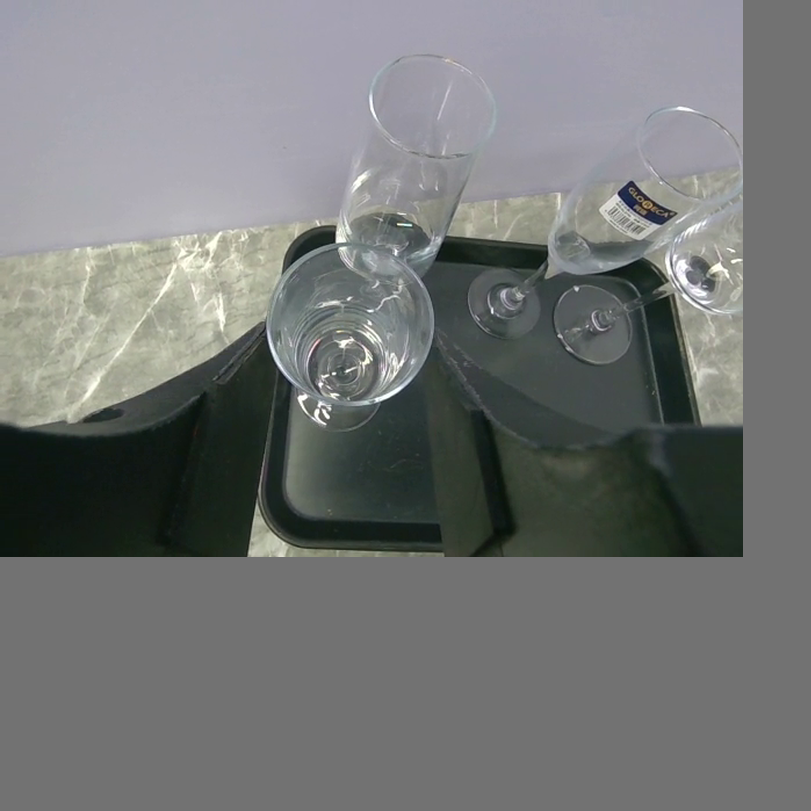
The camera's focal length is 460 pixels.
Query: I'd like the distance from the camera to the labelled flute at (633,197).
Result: 206 millimeters
